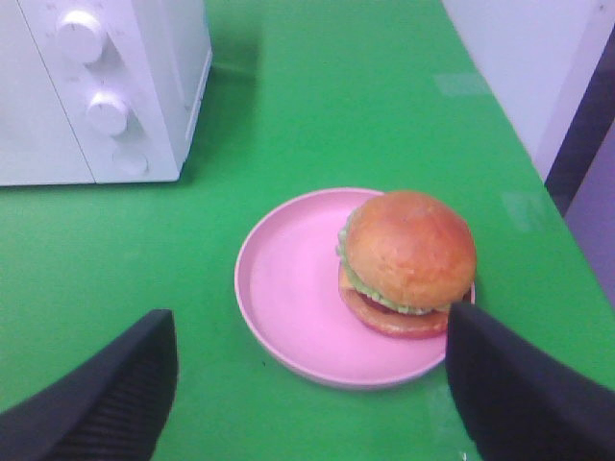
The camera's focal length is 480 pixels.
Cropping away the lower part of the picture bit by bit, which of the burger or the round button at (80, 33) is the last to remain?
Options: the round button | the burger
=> the round button
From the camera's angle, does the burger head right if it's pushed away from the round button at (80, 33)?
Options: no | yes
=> yes
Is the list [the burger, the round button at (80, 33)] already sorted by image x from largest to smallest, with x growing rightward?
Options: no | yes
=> yes
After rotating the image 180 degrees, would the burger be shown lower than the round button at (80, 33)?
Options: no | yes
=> no
